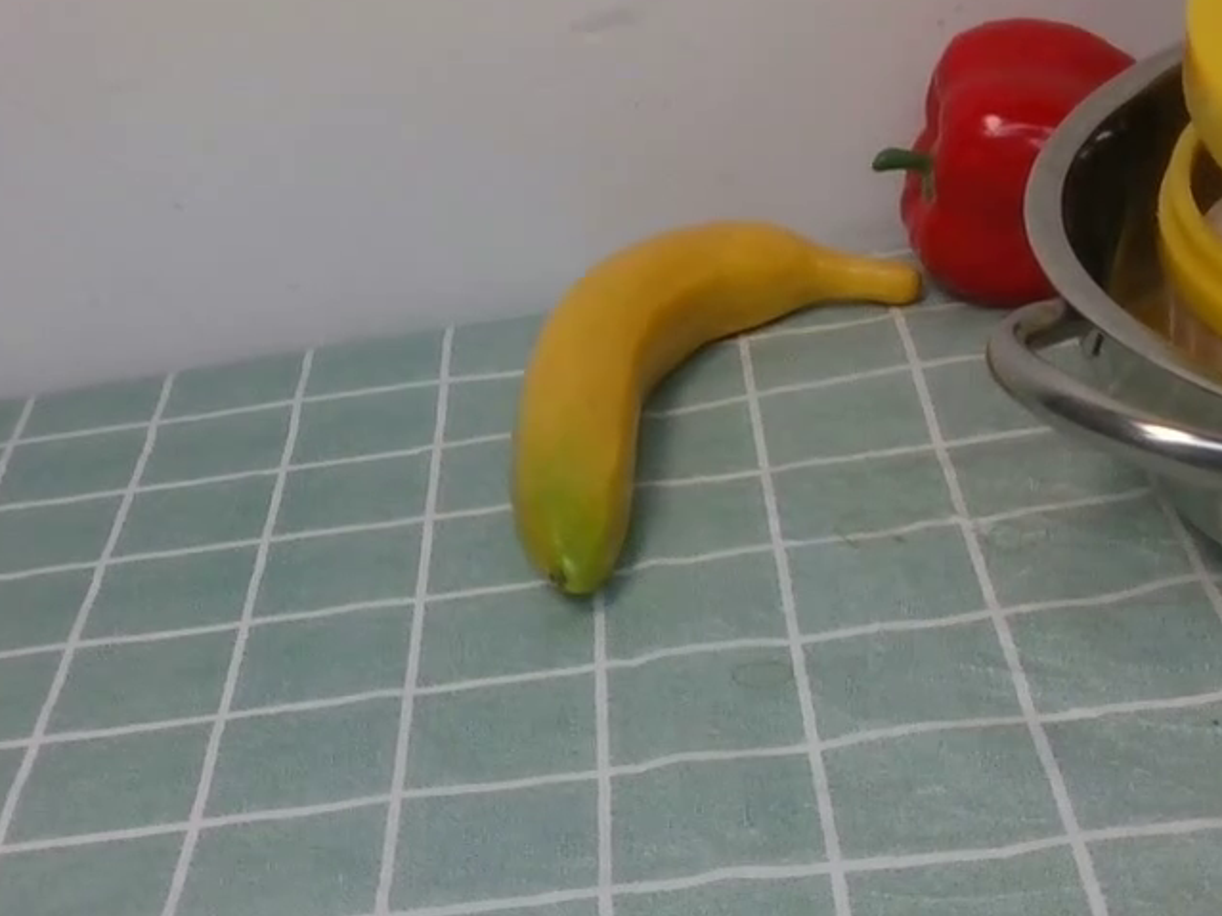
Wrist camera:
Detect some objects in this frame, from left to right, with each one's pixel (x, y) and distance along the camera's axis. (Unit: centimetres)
1. yellow banana: [641, 312], 48.2 cm
2. red bell pepper: [999, 90], 47.8 cm

